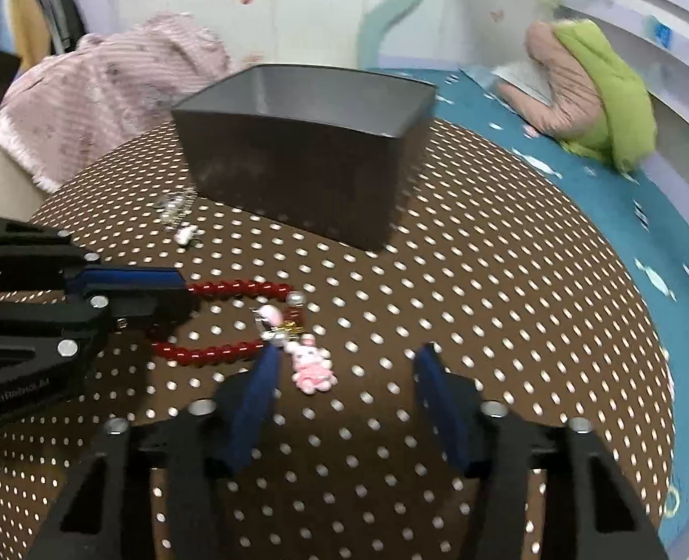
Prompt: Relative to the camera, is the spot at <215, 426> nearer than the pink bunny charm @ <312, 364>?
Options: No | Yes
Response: Yes

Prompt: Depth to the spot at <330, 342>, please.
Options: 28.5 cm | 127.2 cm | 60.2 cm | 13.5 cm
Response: 13.5 cm

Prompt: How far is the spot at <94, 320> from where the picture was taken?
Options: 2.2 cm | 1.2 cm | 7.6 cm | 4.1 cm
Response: 7.6 cm

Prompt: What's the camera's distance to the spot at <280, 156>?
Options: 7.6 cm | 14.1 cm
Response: 14.1 cm

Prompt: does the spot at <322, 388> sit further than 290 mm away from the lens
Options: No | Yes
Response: No

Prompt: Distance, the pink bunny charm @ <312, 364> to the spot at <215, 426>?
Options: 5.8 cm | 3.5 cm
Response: 5.8 cm

